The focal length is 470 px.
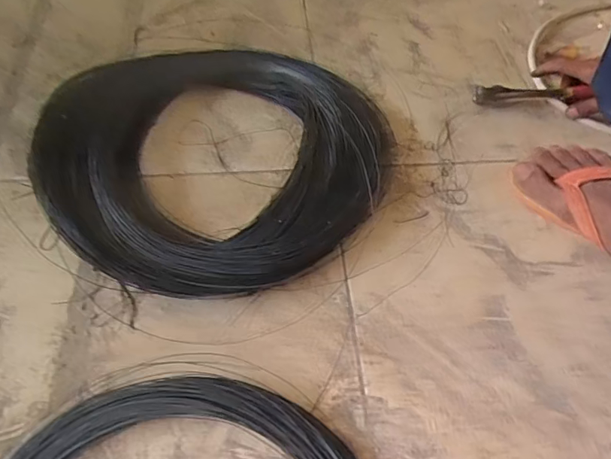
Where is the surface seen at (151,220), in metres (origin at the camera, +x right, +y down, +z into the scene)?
(-0.143, -0.009, 0.441)

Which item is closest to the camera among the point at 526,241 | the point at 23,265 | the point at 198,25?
the point at 23,265

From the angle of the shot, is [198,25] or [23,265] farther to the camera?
[198,25]

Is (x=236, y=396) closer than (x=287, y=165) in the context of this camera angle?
Yes

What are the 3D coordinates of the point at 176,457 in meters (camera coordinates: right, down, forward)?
(-0.097, 0.171, 0.357)

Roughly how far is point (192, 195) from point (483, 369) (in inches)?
12.49

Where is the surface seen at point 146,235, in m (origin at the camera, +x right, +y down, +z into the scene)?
(-0.140, 0.006, 0.418)

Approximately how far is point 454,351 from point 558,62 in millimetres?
376

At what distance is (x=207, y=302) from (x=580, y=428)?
13.03 inches

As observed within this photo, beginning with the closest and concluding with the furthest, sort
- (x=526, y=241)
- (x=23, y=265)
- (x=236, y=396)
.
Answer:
(x=236, y=396) → (x=23, y=265) → (x=526, y=241)

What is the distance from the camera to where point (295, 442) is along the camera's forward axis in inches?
14.25

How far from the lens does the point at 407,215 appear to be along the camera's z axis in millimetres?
488

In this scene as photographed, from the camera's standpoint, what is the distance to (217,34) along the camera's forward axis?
0.56m

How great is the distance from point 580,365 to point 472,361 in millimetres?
99

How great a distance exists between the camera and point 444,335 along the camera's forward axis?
1.403ft

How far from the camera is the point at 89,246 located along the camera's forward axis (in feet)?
1.27

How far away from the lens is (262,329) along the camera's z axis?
1.352ft

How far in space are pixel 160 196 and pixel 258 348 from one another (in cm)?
18.0

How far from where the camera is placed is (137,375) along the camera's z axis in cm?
37.3

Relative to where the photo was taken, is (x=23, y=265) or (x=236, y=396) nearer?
(x=236, y=396)

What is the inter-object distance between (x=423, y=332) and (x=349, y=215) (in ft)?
0.42

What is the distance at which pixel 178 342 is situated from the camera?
0.39m

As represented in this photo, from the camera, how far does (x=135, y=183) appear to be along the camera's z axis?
462 mm
